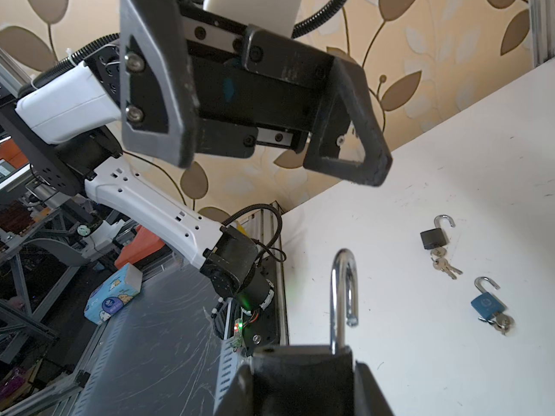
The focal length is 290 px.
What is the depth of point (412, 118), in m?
0.733
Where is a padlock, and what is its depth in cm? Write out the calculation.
Pixel: (488, 304)
Edge pixels: (475, 281), (498, 313)
Size in the image = √((498 − 475)² + (313 − 281)²) = 39 px
True size ≈ 4.6 cm
Distance = focal length × true size ÷ size in the image = 290 × 4.6 ÷ 39 = 34.2 cm
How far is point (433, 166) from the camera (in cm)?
57.8
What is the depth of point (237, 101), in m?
0.171
